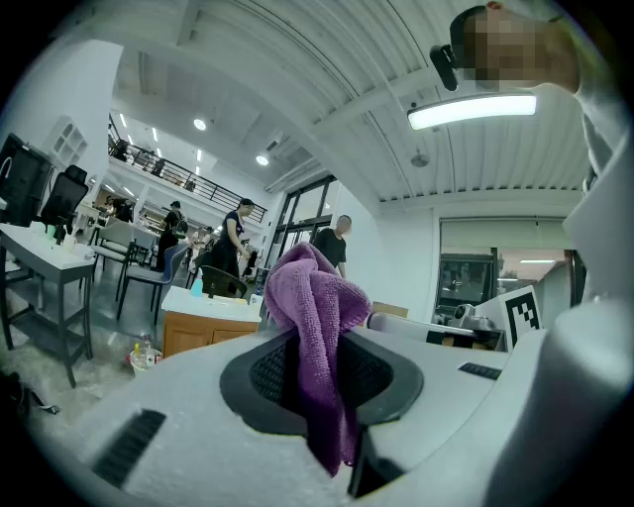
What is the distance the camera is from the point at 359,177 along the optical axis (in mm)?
2268

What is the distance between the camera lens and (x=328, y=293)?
0.09m

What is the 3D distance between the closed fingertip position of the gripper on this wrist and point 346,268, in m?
3.02

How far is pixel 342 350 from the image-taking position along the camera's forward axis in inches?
3.21

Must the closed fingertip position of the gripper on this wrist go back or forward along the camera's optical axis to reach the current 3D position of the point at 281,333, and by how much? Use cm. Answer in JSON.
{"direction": "back", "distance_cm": 2.3}

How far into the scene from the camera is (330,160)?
186.7 centimetres

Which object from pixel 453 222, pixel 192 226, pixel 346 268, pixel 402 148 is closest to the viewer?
pixel 402 148

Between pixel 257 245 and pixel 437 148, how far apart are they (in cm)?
649.1

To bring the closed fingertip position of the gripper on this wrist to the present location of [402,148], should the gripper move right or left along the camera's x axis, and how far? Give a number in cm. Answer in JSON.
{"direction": "right", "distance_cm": 110.7}

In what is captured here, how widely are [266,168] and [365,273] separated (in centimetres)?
568.7

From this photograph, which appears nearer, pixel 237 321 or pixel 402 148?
pixel 237 321

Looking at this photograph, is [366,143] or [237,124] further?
[237,124]

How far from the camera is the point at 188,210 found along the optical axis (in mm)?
4547

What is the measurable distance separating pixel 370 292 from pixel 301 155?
4983 mm

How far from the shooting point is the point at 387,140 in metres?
1.52

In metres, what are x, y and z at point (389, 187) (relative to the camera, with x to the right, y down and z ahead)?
(1.298, -1.120, 2.380)

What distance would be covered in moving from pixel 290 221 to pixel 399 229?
13.803ft

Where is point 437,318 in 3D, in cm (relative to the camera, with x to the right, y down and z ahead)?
(183.9, 103.4, 179.4)

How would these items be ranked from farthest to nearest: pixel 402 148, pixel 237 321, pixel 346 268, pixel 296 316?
pixel 346 268 → pixel 402 148 → pixel 237 321 → pixel 296 316

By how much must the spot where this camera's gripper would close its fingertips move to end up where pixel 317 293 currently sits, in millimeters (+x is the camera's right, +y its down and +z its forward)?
(-7, -27, -21)

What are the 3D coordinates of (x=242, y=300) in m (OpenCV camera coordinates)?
(-0.627, 0.423, 1.152)

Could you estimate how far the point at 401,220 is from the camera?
2.54 meters

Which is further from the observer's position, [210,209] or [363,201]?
[210,209]

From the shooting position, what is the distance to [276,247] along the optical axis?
19.127 feet

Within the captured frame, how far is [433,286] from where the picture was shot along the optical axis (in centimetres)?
186.5

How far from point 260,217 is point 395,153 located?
6.18 m

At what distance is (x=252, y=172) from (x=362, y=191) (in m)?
5.46
